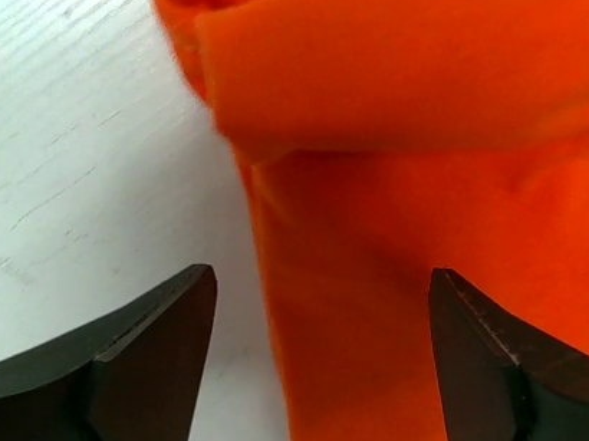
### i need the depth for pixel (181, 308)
122mm

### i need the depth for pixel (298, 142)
143mm

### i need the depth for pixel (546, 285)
169mm

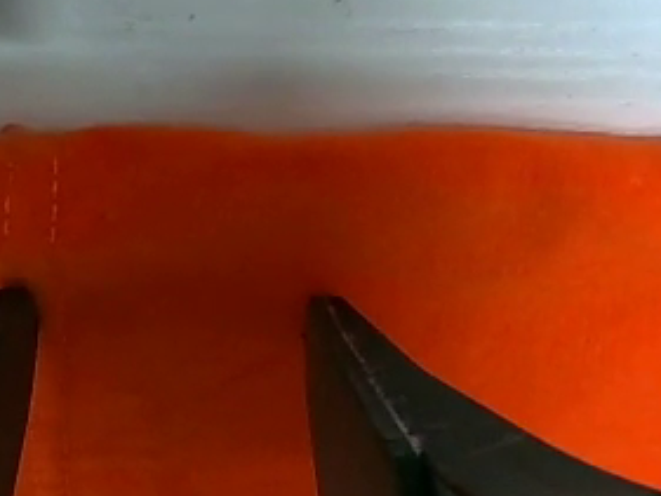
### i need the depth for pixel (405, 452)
85mm

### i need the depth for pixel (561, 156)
142mm

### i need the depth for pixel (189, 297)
152mm

